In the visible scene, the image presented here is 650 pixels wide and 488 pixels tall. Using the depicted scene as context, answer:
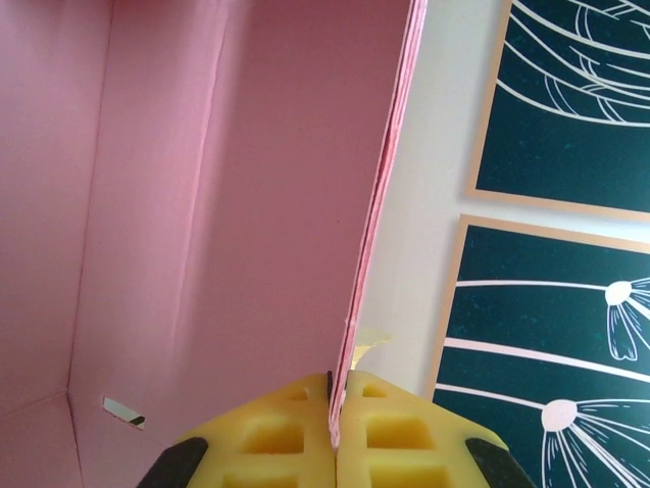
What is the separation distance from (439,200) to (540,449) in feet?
1.006

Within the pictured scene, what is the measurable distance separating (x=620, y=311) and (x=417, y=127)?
308 mm

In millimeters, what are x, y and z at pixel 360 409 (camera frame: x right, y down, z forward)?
(6, 30, 72)

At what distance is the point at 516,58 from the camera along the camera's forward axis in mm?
472

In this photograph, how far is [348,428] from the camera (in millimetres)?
66

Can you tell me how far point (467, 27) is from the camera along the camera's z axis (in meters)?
0.491

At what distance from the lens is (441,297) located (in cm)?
48.9

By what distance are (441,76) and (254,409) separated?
0.513 meters

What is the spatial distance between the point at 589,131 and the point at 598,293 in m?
0.180

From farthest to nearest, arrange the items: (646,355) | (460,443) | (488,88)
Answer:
(488,88) → (646,355) → (460,443)

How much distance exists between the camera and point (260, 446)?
7.1 centimetres

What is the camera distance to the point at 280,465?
0.189 ft

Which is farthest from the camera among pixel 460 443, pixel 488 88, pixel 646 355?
pixel 488 88

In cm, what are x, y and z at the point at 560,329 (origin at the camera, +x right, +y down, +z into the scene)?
(26.4, 9.5, 44.6)

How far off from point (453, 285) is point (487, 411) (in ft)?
0.499

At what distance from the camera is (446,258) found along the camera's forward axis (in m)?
0.489

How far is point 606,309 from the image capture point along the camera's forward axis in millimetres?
432

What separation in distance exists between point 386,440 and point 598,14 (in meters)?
0.558

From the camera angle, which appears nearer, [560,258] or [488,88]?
[560,258]

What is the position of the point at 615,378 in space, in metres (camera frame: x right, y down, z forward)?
(0.312, 0.144, 0.427)

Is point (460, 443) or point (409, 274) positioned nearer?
point (460, 443)

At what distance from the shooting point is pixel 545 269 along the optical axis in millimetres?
453

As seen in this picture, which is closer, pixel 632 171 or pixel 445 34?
pixel 632 171
